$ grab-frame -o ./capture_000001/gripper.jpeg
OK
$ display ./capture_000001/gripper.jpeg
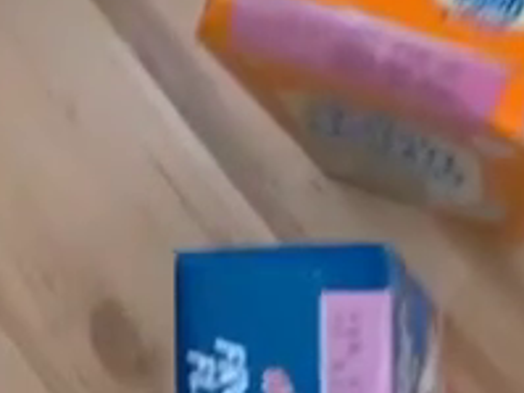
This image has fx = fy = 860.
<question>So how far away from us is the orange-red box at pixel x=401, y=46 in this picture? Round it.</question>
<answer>Depth: 16 cm.</answer>
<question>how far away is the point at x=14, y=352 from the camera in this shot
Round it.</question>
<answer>31 cm.</answer>
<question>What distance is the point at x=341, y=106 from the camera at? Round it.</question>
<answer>Close to 19 cm.</answer>
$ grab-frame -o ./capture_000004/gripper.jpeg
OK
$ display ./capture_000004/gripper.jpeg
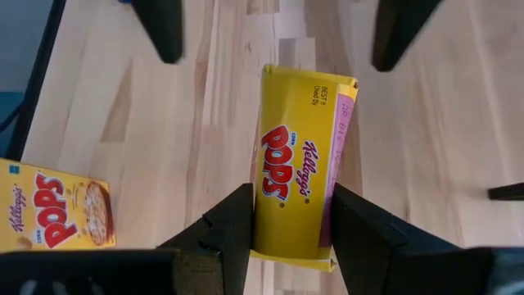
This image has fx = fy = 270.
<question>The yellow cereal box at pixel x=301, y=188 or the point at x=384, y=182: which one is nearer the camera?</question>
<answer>The yellow cereal box at pixel x=301, y=188 sits closer.</answer>
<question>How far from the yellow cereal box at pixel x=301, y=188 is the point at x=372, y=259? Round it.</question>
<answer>roughly 3 cm</answer>
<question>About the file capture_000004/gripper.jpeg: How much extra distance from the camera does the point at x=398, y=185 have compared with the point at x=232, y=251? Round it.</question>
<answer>Approximately 20 cm.</answer>
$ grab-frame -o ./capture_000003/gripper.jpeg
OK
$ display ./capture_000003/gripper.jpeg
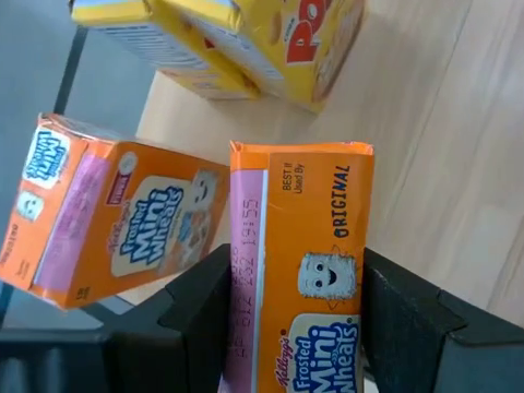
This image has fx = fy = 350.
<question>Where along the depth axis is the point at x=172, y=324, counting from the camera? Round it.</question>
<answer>Approximately 6 cm.</answer>
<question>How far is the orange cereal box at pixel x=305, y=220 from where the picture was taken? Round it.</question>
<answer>8 cm.</answer>
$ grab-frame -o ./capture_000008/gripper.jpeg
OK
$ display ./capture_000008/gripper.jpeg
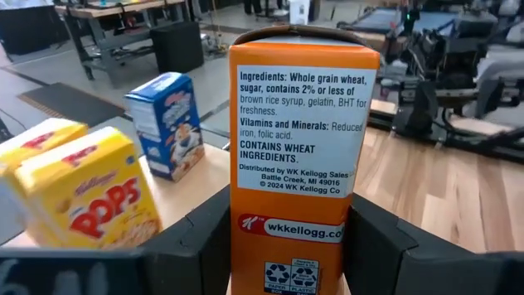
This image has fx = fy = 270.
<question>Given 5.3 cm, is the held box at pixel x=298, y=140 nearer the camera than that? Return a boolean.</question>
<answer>false</answer>
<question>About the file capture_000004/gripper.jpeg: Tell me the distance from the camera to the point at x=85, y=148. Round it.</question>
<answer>Close to 32 cm.</answer>
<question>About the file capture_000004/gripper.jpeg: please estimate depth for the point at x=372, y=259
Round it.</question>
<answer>About 7 cm.</answer>
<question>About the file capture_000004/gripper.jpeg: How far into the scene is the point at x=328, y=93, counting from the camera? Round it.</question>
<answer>It's roughly 9 cm from the lens.</answer>
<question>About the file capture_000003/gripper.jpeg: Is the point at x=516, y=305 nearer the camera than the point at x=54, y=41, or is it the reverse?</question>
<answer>The point at x=516, y=305.</answer>
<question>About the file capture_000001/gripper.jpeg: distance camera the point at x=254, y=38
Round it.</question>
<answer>17 cm or so.</answer>
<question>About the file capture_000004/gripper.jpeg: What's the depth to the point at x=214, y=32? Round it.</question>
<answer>Roughly 34 cm from the viewpoint.</answer>
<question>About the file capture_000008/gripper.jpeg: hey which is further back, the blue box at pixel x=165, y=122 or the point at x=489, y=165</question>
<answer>It would be the point at x=489, y=165.</answer>
